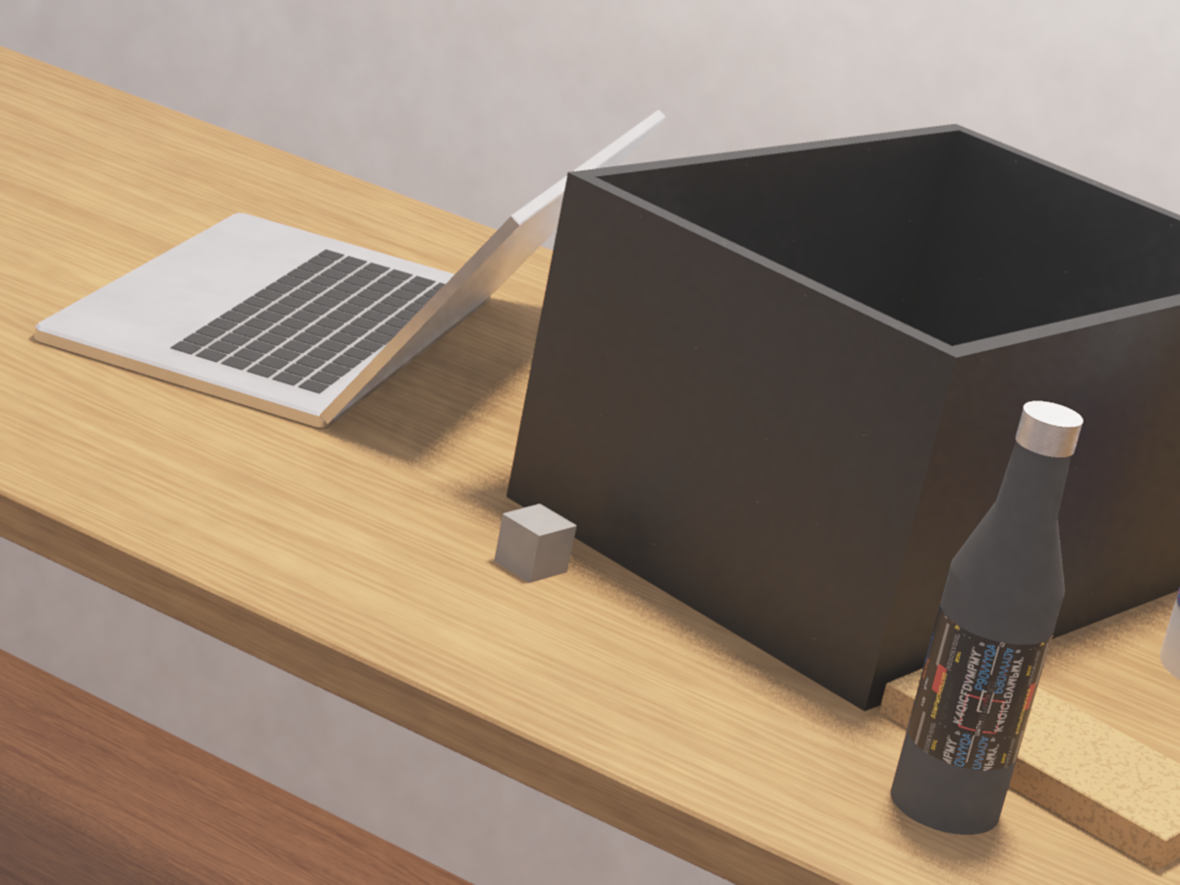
Would a 0.02 metres slot accommodate the cube located at (535, 543) widthwise? Answer in JSON. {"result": false}
Would the bottle located at (990, 640) make it through a 0.04 metres-wide passage? Answer in JSON. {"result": false}
Which one is closer up, the cube located at (535, 543) or the bottle located at (990, 640)? Answer in JSON. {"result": "bottle"}
